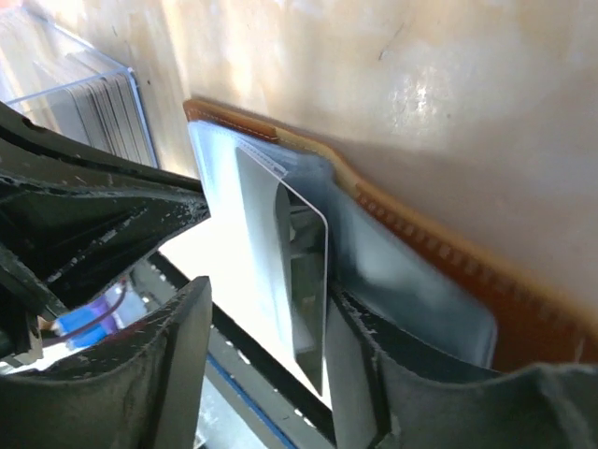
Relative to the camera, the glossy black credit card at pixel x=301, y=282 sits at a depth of 13.9 centimetres.
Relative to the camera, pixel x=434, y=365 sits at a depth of 7.3 centimetres.
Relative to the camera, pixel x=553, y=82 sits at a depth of 7.1 centimetres.
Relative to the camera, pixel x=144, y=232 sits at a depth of 17.5 centimetres.
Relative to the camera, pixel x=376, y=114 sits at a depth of 10.2 centimetres.
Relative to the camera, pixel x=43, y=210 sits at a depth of 13.9 centimetres.
